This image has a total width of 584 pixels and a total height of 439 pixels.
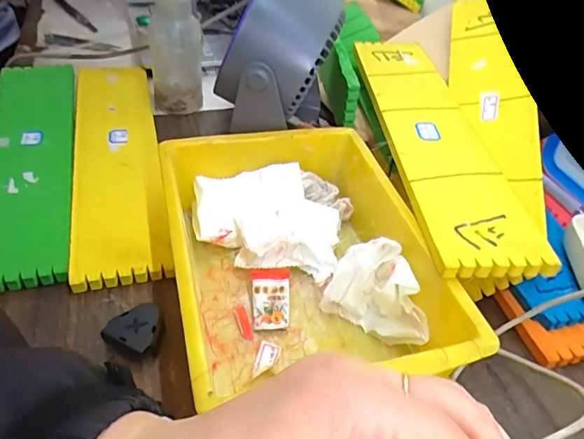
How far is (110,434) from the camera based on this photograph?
162 millimetres

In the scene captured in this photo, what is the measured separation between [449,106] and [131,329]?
356 millimetres

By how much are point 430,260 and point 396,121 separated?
165 millimetres

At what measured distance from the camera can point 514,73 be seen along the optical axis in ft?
1.540

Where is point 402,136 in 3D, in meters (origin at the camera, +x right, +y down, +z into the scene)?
(0.100, -0.075, 0.418)

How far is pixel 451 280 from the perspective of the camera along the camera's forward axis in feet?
1.015

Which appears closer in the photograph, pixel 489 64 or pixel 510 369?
pixel 510 369

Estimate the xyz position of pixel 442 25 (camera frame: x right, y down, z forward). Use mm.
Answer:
(193, -249, 596)

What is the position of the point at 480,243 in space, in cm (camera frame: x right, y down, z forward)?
(12.9, 1.7, 31.8)

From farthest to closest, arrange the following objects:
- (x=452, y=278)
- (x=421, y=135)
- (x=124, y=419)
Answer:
(x=421, y=135), (x=452, y=278), (x=124, y=419)

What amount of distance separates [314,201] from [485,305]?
6.72 inches

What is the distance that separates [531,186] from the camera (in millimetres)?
390

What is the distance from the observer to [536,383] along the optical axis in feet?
1.116

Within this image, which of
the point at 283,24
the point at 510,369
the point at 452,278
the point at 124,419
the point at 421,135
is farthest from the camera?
the point at 283,24

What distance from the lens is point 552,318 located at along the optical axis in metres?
0.360

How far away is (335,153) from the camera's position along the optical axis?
0.433 meters

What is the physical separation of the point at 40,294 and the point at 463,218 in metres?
0.322

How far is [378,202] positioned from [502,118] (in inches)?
6.60

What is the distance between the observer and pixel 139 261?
0.371 m

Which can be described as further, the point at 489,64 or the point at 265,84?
the point at 489,64

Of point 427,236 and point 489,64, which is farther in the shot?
point 489,64

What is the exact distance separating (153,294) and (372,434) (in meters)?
0.273

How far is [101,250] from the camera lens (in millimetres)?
385
